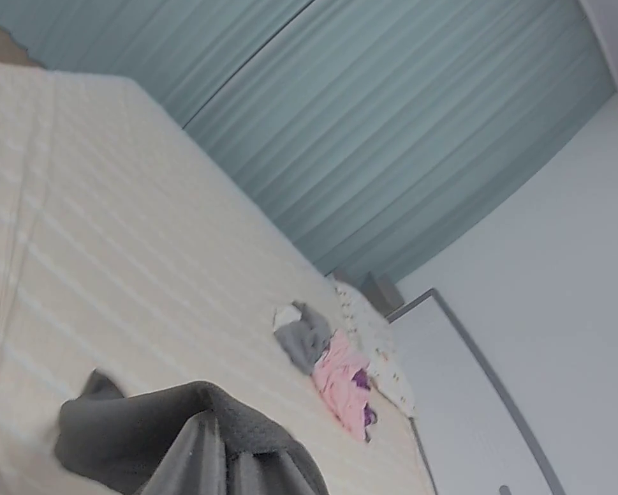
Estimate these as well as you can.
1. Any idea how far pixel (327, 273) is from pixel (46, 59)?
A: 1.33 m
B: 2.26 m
B
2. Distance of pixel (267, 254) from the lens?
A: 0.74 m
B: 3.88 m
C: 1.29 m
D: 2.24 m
C
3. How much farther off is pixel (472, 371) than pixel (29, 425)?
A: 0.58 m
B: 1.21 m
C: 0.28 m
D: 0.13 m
B
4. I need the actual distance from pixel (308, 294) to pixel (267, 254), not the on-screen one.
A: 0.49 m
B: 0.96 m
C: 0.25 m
C
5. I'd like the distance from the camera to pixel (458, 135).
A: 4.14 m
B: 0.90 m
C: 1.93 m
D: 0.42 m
C
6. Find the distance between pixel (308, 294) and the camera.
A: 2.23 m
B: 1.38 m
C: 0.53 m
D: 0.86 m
B
